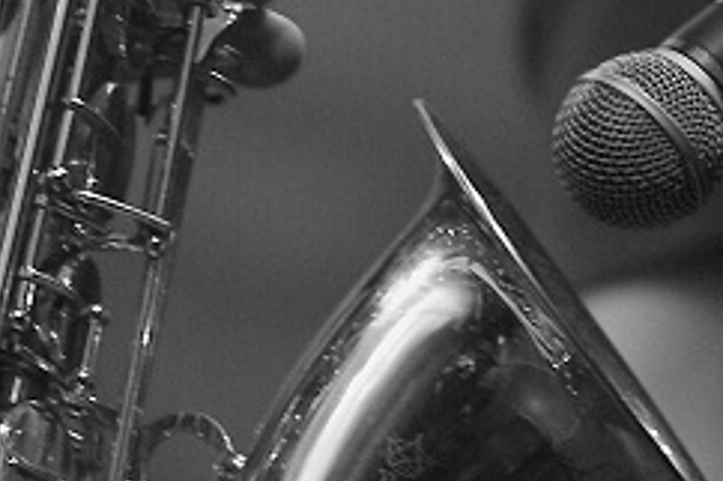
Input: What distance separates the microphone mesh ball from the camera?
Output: Looks like 103.7 cm.
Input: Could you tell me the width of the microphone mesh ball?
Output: roughly 4.6 cm
